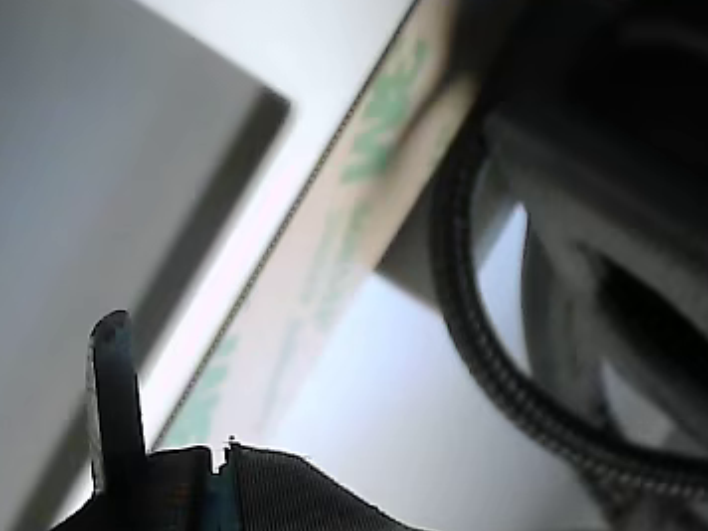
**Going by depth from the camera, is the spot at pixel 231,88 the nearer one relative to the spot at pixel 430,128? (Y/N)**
Y

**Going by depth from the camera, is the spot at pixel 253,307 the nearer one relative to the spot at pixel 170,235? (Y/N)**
N

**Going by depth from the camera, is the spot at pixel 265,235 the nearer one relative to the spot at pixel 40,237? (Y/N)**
N

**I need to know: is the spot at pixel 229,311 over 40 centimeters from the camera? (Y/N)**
N

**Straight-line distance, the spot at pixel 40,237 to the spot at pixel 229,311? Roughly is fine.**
5 centimeters

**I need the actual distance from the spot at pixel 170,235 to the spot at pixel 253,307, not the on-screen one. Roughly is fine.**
3 centimeters

